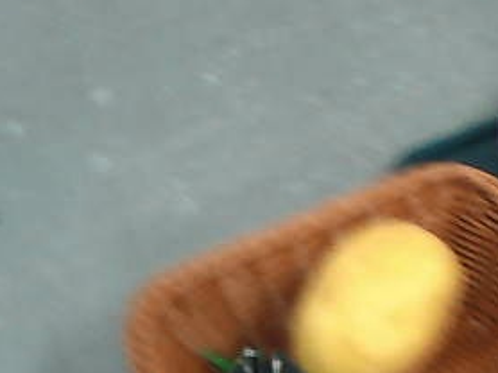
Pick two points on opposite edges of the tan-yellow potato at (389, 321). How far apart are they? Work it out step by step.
Real span ≈ 6.4 cm
Edge pixels: (320, 261), (428, 356)
Apparent span = √((428 − 320)² + (356 − 261)²) = 144 px
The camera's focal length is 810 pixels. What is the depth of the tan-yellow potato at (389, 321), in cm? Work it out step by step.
Distance from the camera = focal length × real span / apparent span = 810 × 6.4 / 144 = 36.0 cm
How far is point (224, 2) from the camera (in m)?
0.656
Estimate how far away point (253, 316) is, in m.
0.414
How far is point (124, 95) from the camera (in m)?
0.594
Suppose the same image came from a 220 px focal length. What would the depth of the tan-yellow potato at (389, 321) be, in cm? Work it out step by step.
Distance from the camera = focal length × real span / apparent span = 220 × 6.4 / 144 = 9.8 cm
